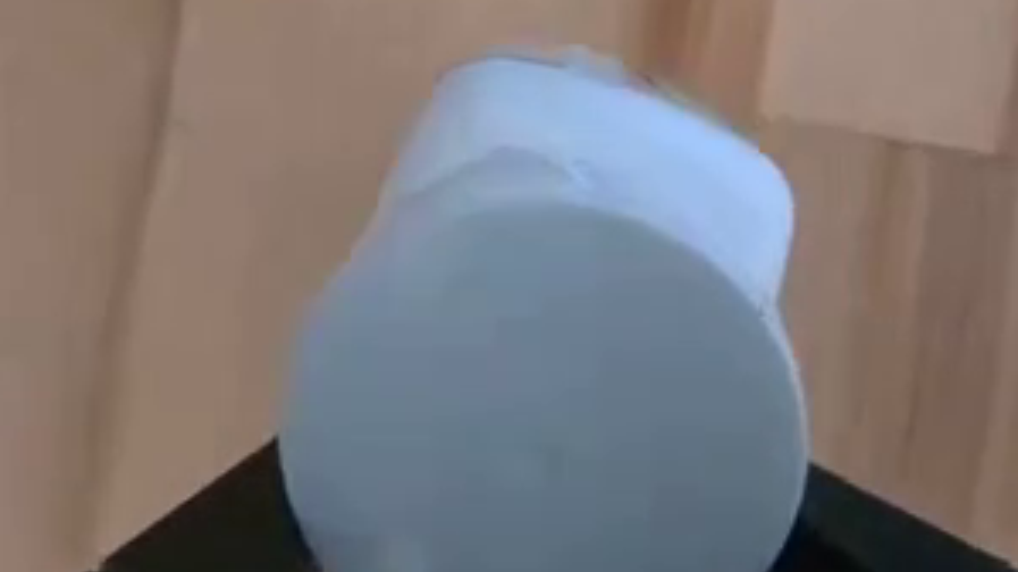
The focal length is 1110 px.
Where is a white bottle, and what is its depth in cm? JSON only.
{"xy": [549, 447], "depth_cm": 7.7}
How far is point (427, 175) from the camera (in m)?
0.09
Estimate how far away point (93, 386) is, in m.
0.17
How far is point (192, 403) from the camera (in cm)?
17.3
